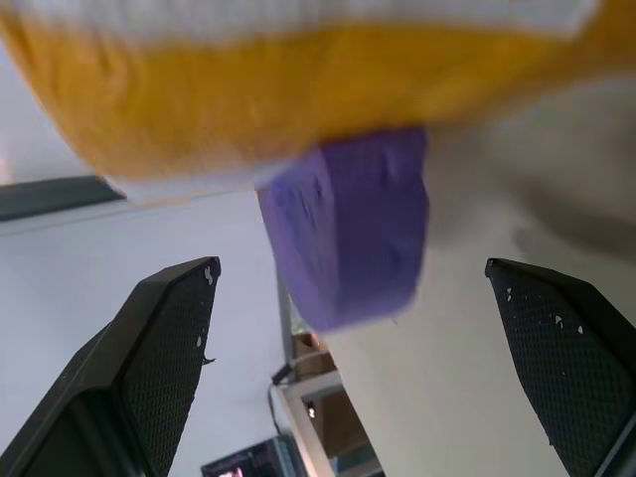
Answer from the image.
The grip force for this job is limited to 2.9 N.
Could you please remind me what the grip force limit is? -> 2.9 N
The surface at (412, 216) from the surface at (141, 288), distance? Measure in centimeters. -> 6.2
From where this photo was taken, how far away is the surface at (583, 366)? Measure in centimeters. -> 6.7
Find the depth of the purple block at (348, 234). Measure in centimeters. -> 9.0
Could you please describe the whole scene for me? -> A purple block is on a pale surface, with a blurry orange-yellow and white object in front of it at the top of the view. Two dark gripper fingers with a textured inner surface reach in from the lower left and right. In the background there is a white surface, a light-framed piece of furniture and a dark device near the bottom.
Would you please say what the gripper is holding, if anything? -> Nothing between its fingertips, it appears.
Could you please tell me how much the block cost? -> Sorry, its price can't be told from the photo.
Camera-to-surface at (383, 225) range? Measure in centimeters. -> 9.2
